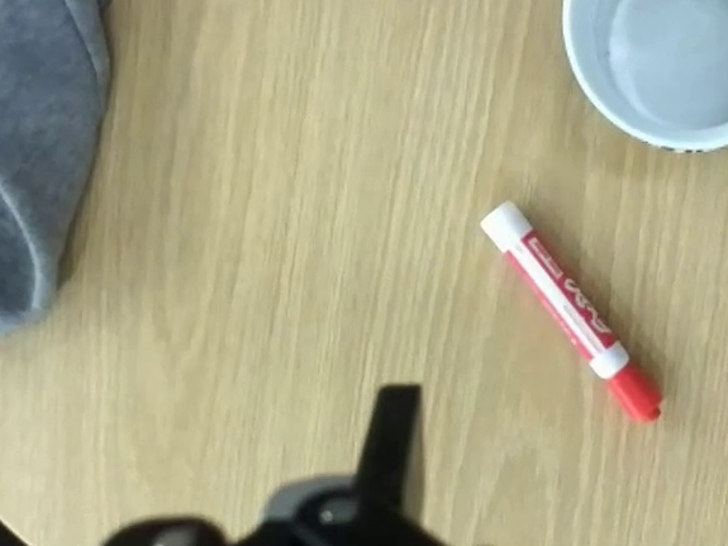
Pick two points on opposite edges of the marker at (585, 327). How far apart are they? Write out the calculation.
True span ~ 12.1 cm
Endpoints: (493, 210), (656, 418)
Span in pixels = sqrt((656 - 493)**2 + (418 - 210)**2) = 264 px
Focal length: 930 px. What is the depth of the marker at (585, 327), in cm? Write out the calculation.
Distance from the camera = focal length * true span / span in pixels = 930 * 12.1 / 264 = 42.6 cm
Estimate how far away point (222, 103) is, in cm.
46.4
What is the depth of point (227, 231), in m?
0.475
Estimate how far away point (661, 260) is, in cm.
43.0
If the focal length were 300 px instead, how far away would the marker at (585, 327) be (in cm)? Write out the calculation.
Distance from the camera = focal length * true span / span in pixels = 300 * 12.1 / 264 = 13.8 cm
